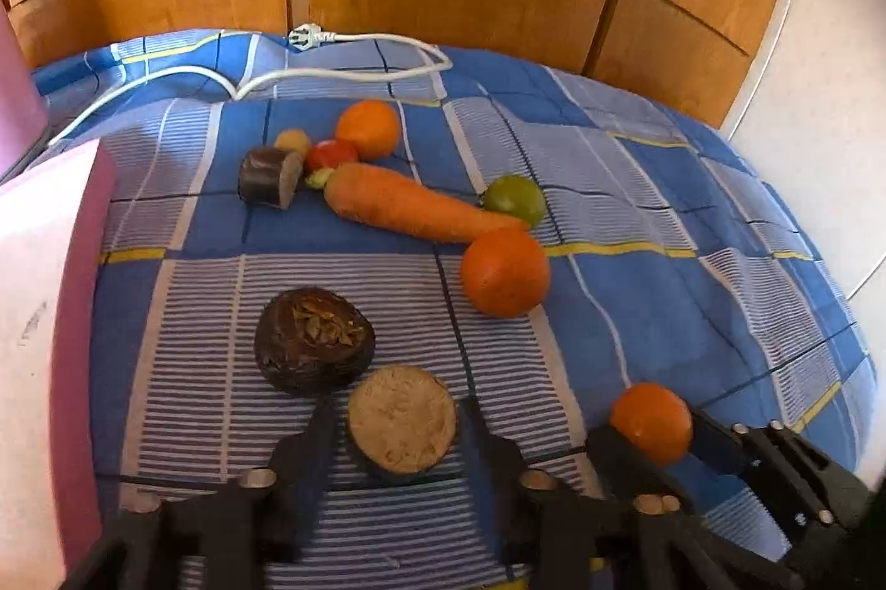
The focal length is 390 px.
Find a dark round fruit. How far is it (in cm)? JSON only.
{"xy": [312, 337], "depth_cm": 12.9}
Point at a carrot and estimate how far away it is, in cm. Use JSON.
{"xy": [365, 193], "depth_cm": 18.1}
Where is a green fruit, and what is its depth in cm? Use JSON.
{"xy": [515, 196], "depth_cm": 18.8}
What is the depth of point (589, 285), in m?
0.188
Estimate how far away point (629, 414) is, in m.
0.125
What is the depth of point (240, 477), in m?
0.075
